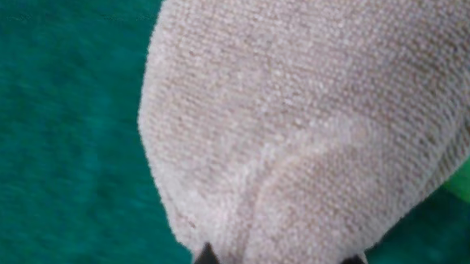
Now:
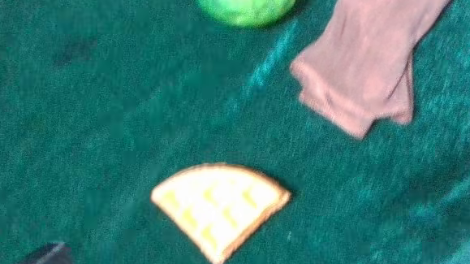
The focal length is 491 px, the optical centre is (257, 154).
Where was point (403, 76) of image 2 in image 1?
out of view
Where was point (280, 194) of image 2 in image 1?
out of view
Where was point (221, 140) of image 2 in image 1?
out of view
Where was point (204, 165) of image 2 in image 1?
out of view
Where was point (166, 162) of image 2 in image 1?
out of view
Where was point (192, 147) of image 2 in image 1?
out of view
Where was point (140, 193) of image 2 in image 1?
out of view
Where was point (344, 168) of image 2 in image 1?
out of view
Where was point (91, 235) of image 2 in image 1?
out of view
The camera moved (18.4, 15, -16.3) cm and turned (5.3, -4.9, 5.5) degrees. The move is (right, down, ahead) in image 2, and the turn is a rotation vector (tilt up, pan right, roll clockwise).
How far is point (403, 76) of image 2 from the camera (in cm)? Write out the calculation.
In image 1: out of view, so can't triangulate
Depth ~ 42.3 cm
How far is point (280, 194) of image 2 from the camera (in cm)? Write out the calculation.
In image 1: out of view, so can't triangulate
Depth ~ 41.7 cm
